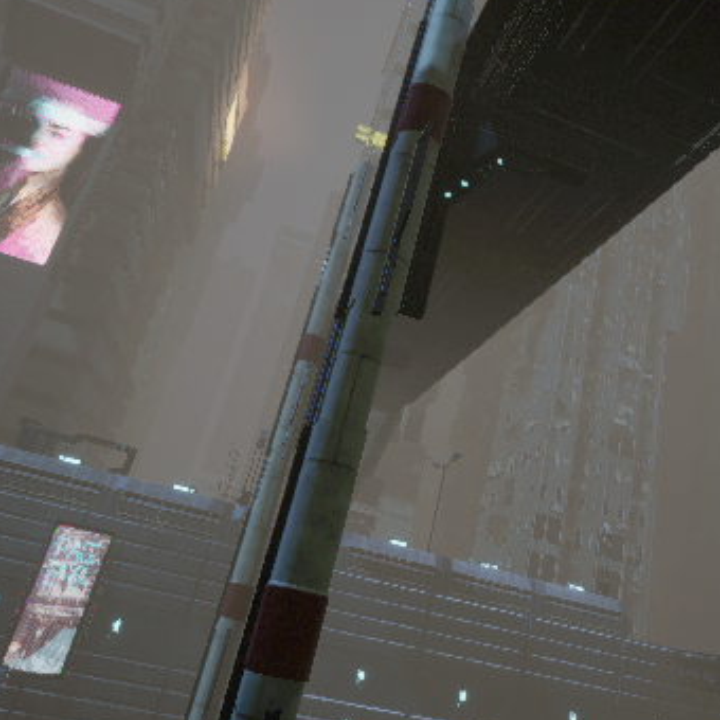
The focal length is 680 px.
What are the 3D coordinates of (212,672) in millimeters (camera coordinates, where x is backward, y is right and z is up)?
(-21652, -4414, -9686)

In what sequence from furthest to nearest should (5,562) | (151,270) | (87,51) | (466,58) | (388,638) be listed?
(151,270) > (87,51) > (388,638) > (5,562) > (466,58)

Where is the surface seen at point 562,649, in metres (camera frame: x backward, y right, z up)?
(-37.33, 11.59, -16.37)

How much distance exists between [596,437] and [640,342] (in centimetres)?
1034

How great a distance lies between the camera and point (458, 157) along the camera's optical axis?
13.1 m

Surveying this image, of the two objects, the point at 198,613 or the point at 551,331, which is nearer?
the point at 198,613

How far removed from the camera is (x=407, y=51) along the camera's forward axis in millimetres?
72435

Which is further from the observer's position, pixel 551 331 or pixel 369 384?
pixel 551 331

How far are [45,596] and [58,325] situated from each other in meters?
23.2

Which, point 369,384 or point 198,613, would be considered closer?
point 369,384

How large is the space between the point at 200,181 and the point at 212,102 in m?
10.8

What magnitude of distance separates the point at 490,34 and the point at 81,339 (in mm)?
44373

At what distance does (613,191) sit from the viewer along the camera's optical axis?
596 inches

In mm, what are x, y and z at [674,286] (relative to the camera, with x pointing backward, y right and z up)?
(-66225, 32408, 7459)

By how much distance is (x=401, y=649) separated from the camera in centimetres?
3566

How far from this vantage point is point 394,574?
1471 inches

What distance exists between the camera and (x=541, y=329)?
64.4m

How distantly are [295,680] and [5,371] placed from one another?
44345mm

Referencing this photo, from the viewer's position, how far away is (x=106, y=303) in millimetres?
52312

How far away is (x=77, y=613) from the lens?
110 feet

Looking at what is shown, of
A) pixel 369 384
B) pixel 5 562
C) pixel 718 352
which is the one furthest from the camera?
pixel 718 352

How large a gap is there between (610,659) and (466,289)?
27.8 metres

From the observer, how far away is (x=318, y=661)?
115 feet
